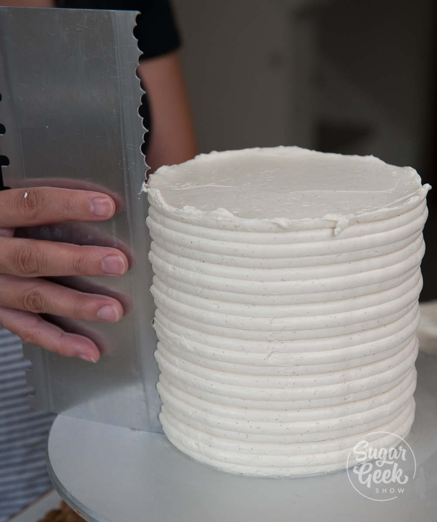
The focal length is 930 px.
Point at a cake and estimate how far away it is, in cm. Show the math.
Pixel: (285, 306)
Endpoints: (279, 475), (293, 147)
Apparent size = √((293 − 279)² + (475 − 147)²) = 328 px
True size ≈ 19.0 cm
Depth = focal length × true size ÷ apparent size = 930 × 19.0 ÷ 328 = 53.9 cm
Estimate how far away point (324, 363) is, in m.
0.526
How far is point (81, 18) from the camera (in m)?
0.541
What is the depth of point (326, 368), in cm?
52.8
